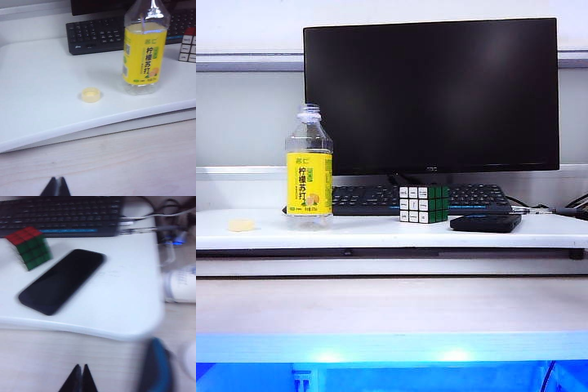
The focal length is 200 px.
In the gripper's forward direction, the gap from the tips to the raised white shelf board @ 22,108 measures 225 mm.
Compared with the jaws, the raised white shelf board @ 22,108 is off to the left.
